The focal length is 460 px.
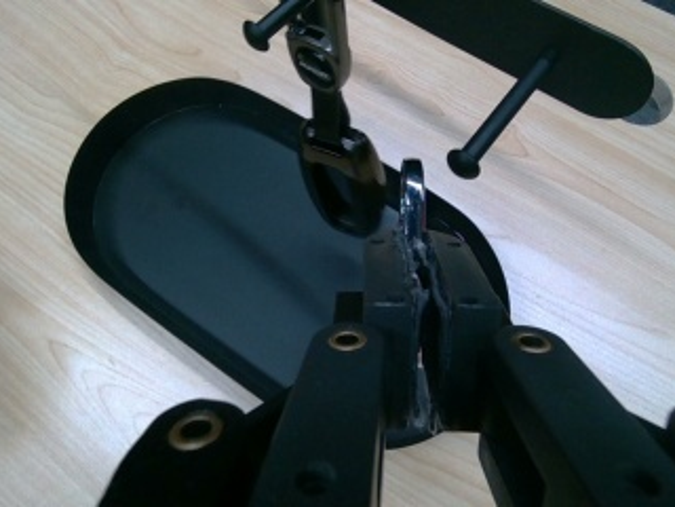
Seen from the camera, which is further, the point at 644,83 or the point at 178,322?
the point at 178,322

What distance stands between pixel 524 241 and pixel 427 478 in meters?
0.158

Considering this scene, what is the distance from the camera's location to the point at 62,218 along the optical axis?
1.083ft

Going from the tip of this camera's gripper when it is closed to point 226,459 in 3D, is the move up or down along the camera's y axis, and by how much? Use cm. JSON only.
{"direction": "down", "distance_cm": 1.8}

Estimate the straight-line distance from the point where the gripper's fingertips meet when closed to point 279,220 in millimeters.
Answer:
209

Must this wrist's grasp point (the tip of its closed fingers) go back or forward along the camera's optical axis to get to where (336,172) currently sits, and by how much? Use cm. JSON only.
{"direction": "forward", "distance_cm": 7.9}

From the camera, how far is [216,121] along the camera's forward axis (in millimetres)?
339

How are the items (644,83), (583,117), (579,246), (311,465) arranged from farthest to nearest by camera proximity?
(583,117) > (579,246) > (644,83) > (311,465)

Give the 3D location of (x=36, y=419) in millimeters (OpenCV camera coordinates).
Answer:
(-180, 99, 289)

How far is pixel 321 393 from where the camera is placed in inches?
2.46

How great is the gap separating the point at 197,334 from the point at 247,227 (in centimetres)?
7.6

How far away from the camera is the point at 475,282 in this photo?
0.274ft

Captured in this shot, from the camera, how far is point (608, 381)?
262 millimetres

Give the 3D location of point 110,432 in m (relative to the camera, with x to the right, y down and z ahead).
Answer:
(-0.134, 0.106, 0.282)

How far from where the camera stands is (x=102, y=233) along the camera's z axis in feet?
1.053

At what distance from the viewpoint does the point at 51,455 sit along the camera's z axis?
0.925 ft

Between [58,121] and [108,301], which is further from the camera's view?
[58,121]

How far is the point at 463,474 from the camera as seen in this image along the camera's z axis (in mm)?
254

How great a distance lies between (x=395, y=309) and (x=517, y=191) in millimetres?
259

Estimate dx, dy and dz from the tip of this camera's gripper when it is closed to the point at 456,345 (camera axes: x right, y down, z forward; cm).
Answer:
(0.2, 0.9, -3.4)

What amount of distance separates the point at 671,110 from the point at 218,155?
12.98 inches

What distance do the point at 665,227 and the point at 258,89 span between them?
303 millimetres

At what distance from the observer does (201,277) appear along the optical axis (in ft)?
1.000

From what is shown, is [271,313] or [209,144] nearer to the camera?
[271,313]

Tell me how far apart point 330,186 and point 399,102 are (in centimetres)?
16.2

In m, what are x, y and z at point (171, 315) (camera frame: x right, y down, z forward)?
(-0.104, 0.039, 0.298)

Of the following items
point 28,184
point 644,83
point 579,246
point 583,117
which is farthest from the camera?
point 28,184
